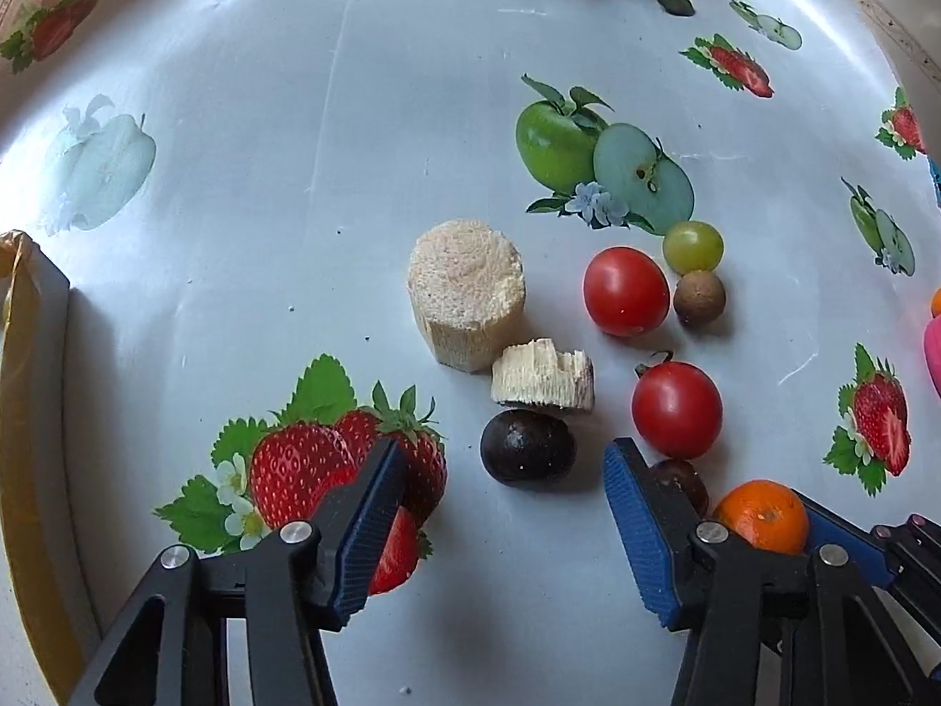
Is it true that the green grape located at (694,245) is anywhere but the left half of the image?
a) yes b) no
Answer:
a) yes
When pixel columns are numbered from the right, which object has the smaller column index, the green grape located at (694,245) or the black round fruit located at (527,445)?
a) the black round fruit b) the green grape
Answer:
b) the green grape
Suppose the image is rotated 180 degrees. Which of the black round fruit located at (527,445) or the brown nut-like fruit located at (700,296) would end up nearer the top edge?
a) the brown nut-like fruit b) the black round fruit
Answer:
b) the black round fruit
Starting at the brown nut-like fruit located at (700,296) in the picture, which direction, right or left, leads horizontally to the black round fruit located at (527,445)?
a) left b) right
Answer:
a) left
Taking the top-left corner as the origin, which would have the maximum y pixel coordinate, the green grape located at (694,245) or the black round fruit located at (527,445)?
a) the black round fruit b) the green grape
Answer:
a) the black round fruit
